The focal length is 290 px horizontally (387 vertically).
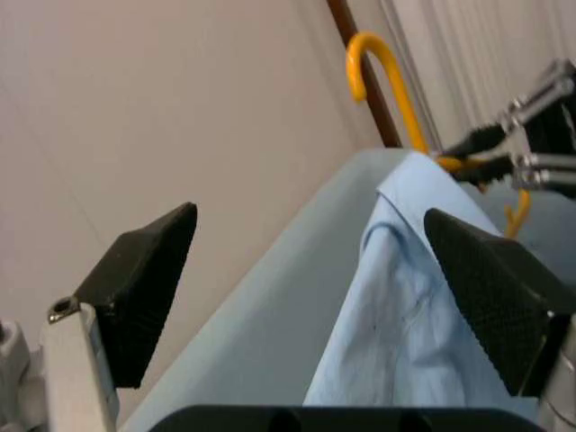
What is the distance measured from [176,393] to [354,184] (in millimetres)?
545

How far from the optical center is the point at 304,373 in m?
0.628

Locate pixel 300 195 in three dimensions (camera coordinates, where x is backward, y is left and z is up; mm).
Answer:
(-809, -43, 47)

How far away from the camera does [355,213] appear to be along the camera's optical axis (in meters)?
0.750

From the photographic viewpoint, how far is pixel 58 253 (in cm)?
51.0

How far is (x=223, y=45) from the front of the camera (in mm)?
715

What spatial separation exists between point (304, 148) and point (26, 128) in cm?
59.9

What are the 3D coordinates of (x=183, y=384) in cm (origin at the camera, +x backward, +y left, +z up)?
(-53.7, 18.6, -22.9)

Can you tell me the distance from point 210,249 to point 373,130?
64.3 cm

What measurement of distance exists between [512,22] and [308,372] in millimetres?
990

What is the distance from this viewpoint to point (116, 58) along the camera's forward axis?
575 millimetres

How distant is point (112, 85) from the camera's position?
56.8 centimetres

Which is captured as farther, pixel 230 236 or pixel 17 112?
pixel 230 236

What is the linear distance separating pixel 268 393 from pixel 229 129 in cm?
45.6

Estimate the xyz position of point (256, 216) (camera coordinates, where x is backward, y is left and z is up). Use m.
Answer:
(-0.737, 0.069, 0.004)

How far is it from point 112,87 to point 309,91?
19.96 inches

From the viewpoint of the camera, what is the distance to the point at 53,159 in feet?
1.661

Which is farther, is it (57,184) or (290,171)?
(290,171)

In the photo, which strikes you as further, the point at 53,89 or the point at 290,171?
the point at 290,171

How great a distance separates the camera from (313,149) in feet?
2.779

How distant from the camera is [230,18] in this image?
0.731 metres
